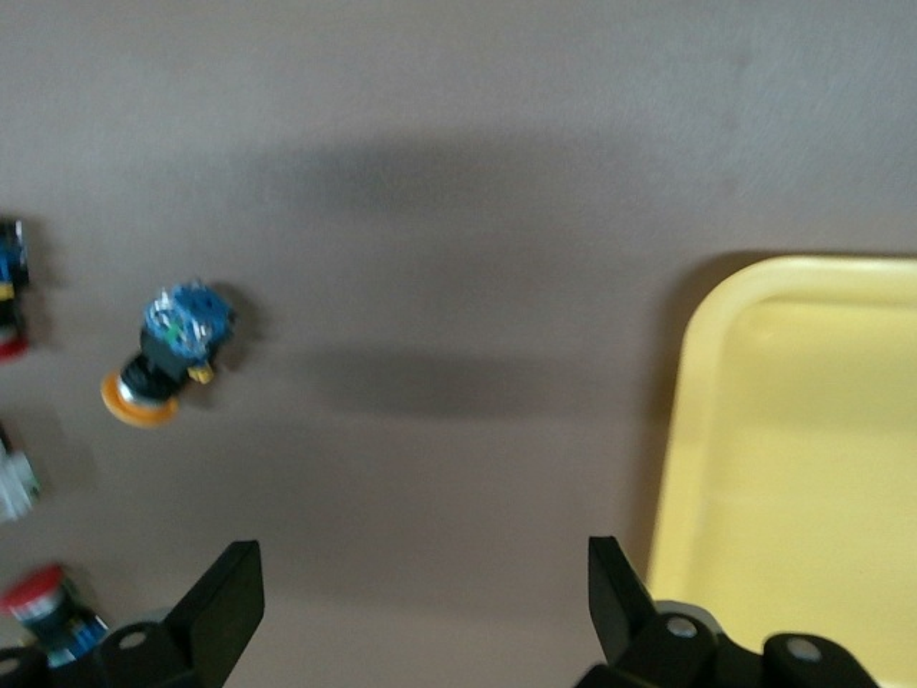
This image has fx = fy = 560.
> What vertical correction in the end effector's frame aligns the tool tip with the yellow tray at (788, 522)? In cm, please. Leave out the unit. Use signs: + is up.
-3.7
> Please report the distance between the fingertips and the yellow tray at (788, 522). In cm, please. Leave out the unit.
19.9
